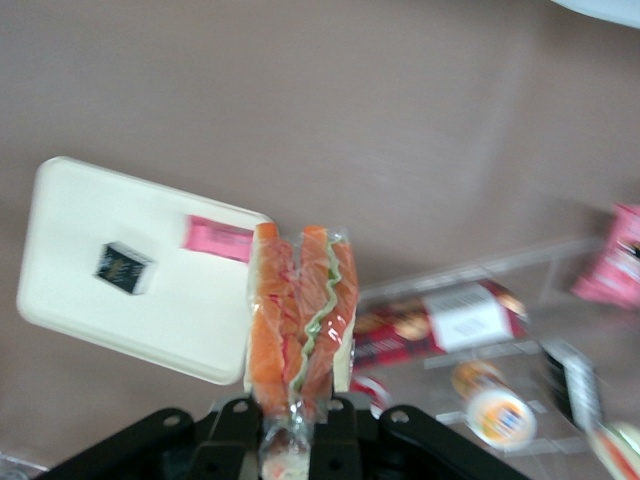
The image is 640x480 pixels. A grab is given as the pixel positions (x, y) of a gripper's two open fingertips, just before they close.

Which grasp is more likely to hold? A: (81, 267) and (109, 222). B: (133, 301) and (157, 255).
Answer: B

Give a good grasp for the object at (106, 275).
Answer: [[116, 290], [135, 244]]

